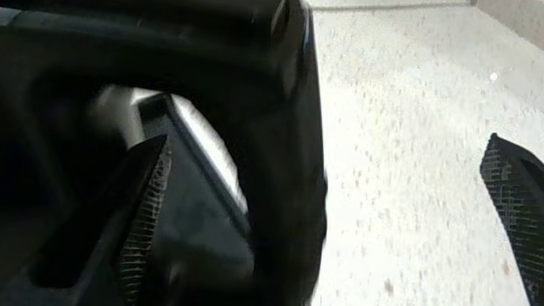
Pixel (413, 149) has a depth from the camera of 33.0 cm.
Pixel (382, 167) lies at roughly 31.3 cm from the camera.
Pixel (542, 242) has a depth from the camera of 8.8 cm.
In camera coordinates, pixel (341, 191) has a depth of 29.4 cm.
